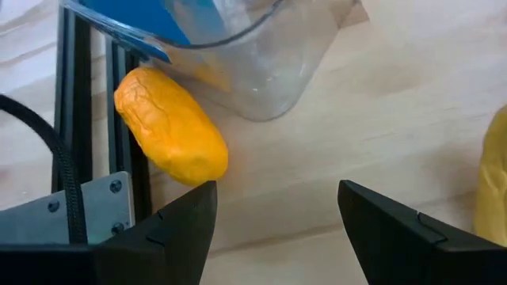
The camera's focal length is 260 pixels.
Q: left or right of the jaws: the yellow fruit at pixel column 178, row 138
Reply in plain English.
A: To bring the tool in line with the yellow fruit at pixel column 178, row 138, nudge it left.
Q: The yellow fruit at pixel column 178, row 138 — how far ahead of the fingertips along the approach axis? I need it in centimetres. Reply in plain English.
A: Along where the gripper points, the separation between its tips and the yellow fruit at pixel column 178, row 138 is 5.5 centimetres.
